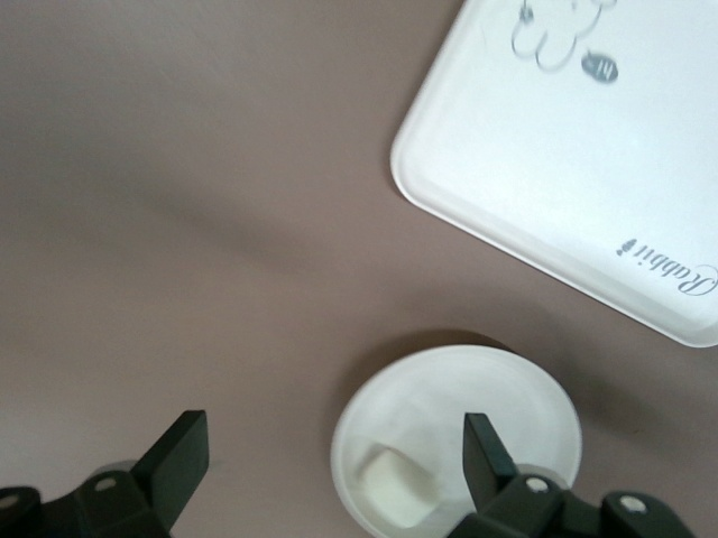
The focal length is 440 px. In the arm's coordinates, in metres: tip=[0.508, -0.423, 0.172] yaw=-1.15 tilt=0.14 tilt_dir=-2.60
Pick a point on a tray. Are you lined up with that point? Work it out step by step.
Tray: at (582, 156)
Spot straight below the gripper: (345, 301)
Offset right in the picture ≈ 0.172 m
Offset up in the picture ≈ 0.107 m
Picture right, in the arm's axes = (cos(yaw), sin(yaw)) = (cos(-1.15), sin(-1.15)) = (0.408, -0.913)
Picture up, in the arm's axes = (-sin(yaw), cos(yaw)) = (0.913, 0.408)
Move = offset right * picture right + offset up * picture up = 0.172 * (0.408, -0.913) + 0.107 * (0.913, 0.408) = (0.168, -0.113) m
Target = tip + move = (0.508, -0.423) + (0.168, -0.113) = (0.676, -0.536) m
Distance to move = sqrt(0.168^2 + (-0.113)^2) = 0.202 m
Lined up (within 0.02 m)? 0.202 >= 0.02, so no
